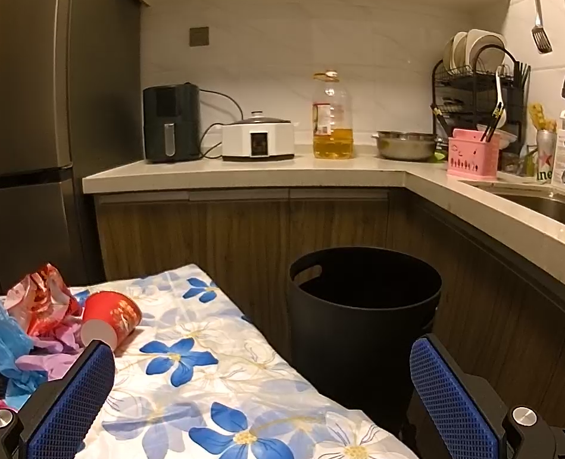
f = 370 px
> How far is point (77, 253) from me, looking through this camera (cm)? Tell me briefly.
Maybe 96.8 cm.
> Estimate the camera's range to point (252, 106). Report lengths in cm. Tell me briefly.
The depth is 147.8 cm.
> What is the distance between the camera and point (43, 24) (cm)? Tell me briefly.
Roughly 73.9 cm from the viewpoint.
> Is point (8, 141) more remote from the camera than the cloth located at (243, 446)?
Yep.
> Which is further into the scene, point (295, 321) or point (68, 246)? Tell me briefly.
Point (68, 246) lies farther out.
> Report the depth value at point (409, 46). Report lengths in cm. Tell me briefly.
It's roughly 141.1 cm from the lens.
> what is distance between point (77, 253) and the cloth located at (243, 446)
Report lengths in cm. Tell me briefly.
That's roughly 90.5 cm.
